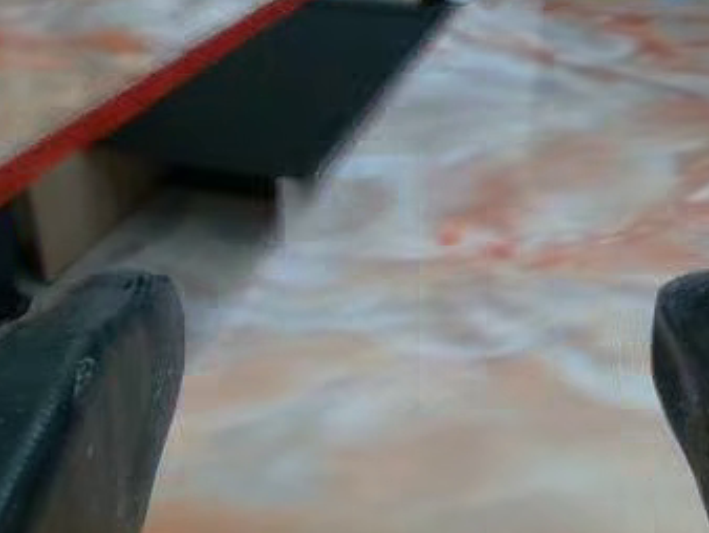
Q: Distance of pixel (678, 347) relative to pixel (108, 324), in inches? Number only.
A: 2.5
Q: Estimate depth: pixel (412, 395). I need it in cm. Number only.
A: 25.5
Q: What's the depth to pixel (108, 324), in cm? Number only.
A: 7.9
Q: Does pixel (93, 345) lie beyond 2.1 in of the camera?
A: Yes
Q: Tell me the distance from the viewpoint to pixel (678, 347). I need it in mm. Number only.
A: 96
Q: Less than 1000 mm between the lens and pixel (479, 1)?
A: Yes
